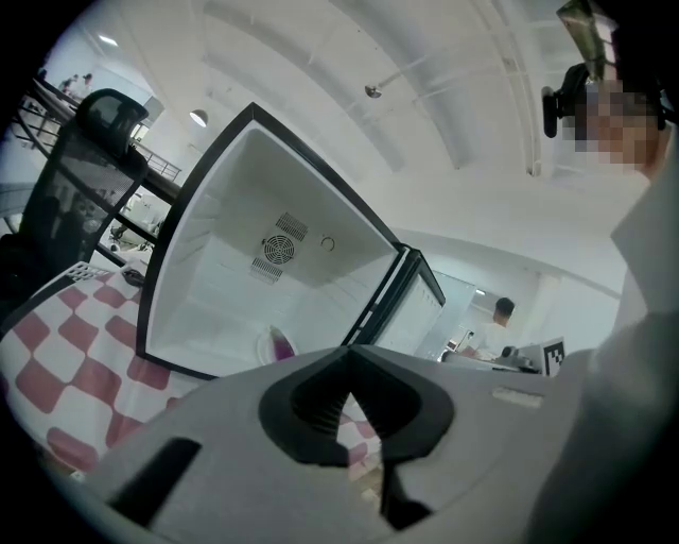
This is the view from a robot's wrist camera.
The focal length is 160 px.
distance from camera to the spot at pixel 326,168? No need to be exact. It's roughly 9 in from the lens.
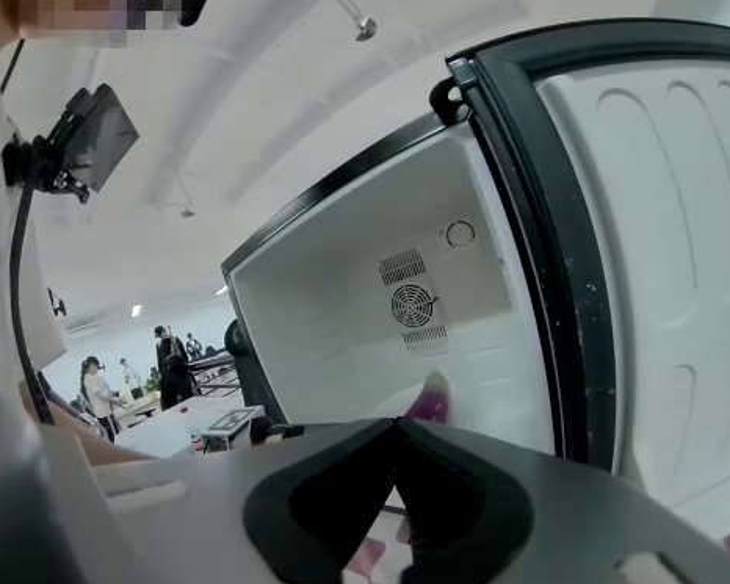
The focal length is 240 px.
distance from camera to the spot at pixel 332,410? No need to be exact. It's roughly 17 in from the lens.
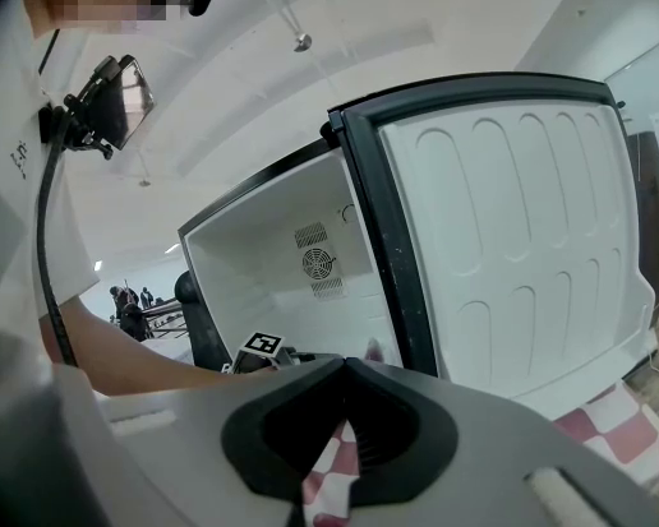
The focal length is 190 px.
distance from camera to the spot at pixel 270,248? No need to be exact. It's roughly 22 in from the lens.
